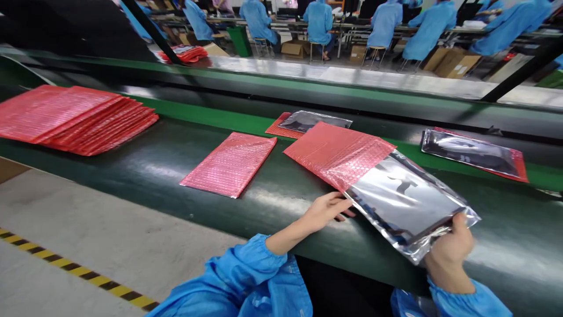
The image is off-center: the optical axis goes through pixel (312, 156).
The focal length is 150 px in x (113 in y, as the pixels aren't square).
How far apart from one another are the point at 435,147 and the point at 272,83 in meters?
0.944

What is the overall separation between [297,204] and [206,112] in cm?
71.3

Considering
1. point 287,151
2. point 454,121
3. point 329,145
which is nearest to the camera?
point 329,145

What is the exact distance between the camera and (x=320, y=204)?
31.1cm

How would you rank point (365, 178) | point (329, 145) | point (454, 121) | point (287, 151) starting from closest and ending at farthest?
point (365, 178), point (329, 145), point (287, 151), point (454, 121)

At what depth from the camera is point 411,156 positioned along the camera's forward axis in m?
0.504

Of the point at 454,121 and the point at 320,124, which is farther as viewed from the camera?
the point at 454,121

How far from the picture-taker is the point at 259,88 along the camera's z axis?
86.7cm

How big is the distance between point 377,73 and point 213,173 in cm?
350.6

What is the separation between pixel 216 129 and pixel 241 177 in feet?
1.037

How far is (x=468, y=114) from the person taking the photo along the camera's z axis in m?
0.753

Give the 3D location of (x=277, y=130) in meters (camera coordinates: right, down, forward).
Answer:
(-0.138, -0.137, 0.572)

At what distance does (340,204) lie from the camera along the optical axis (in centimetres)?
28.2

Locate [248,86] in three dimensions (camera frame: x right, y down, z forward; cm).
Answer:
(-38.6, -56.8, 88.7)

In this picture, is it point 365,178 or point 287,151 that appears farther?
point 287,151

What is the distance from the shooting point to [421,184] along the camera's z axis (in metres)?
0.304

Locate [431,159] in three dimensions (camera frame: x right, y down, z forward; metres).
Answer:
(0.403, 0.009, 0.495)

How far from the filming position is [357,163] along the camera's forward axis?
0.337 metres

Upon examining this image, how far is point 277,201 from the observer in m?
0.395

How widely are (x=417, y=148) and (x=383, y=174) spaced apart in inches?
13.52

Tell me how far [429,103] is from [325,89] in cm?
56.9

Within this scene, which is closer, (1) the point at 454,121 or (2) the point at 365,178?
(2) the point at 365,178

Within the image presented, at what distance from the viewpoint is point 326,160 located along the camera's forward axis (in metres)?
0.367
